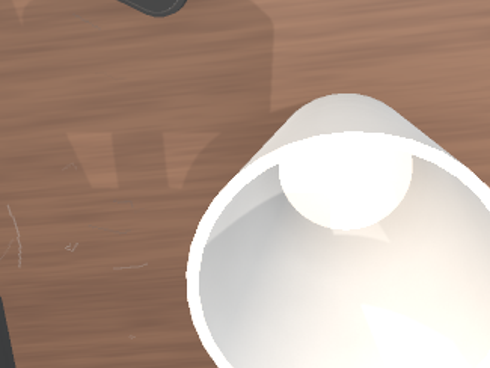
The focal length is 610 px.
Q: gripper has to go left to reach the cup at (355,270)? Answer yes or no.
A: No.
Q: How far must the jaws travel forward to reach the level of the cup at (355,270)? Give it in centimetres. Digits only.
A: 10.5
